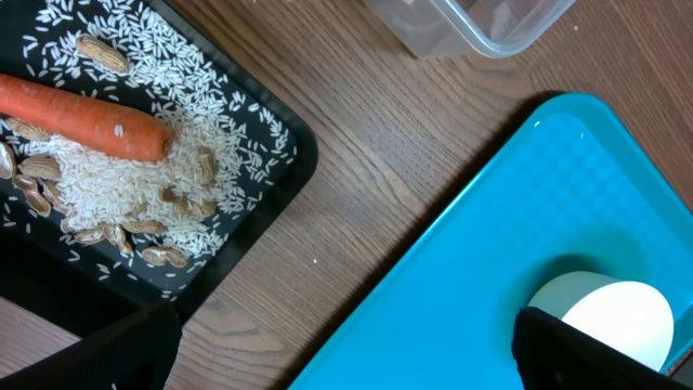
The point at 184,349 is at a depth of 268 mm.
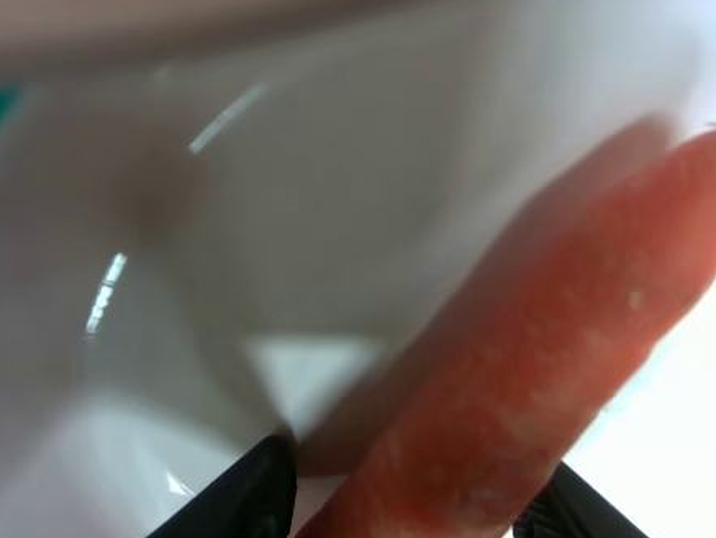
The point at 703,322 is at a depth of 74 mm.
